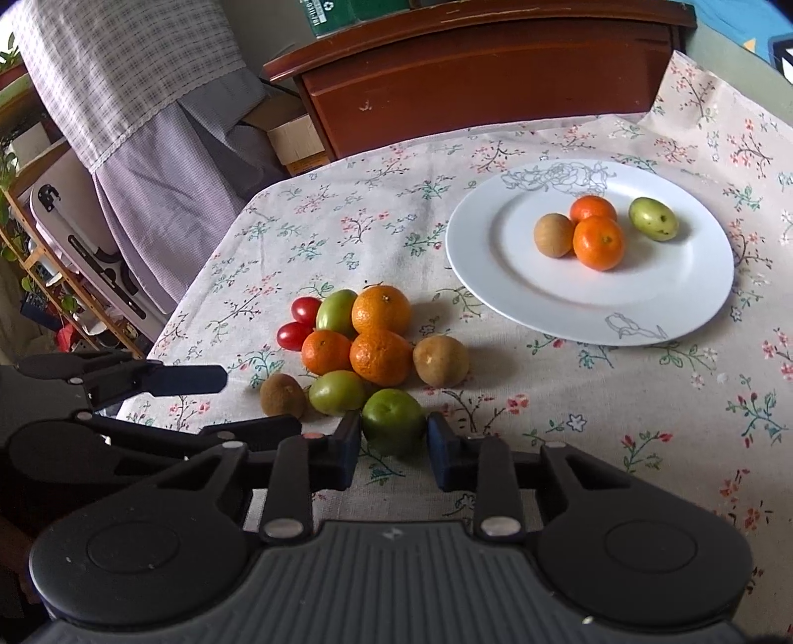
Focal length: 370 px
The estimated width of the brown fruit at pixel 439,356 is 1 inch.
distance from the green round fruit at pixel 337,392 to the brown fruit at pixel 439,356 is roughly 2 inches
